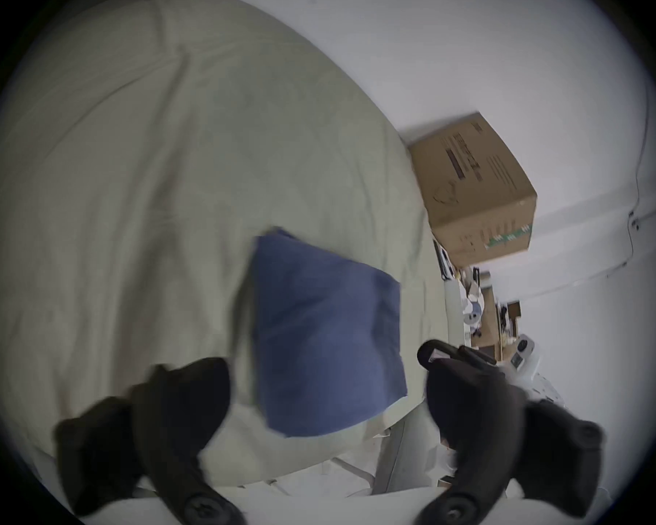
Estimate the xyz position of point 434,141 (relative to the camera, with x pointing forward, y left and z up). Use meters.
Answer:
(0.912, -0.581, 0.665)

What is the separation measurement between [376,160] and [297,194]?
0.354 meters

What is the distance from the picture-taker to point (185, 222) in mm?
141

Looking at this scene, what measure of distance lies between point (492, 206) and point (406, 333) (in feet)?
2.162

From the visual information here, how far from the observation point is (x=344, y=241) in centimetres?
29.3

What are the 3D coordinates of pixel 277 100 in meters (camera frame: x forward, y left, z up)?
(0.264, 0.084, 0.264)

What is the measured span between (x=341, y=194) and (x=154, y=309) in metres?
0.292

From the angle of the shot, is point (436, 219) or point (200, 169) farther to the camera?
point (436, 219)

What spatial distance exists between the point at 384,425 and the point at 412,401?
13.2 cm

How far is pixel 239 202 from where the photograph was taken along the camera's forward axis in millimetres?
184

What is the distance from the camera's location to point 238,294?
163 mm

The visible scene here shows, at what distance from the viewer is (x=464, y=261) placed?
1.021 metres

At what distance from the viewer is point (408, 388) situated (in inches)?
13.58

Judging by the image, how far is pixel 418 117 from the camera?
863 mm

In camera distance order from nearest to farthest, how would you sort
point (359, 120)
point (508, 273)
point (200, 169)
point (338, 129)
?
point (200, 169) → point (338, 129) → point (359, 120) → point (508, 273)

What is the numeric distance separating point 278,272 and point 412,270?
382 millimetres

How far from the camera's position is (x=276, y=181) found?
226 millimetres

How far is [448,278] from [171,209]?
0.884 m

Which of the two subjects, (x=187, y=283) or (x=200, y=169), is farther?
(x=200, y=169)

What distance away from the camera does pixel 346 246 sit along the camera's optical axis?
11.56 inches

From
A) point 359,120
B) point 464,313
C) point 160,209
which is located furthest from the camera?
point 464,313

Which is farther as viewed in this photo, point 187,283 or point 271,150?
point 271,150

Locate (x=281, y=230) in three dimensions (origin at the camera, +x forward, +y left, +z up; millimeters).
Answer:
(214, 49, 34)
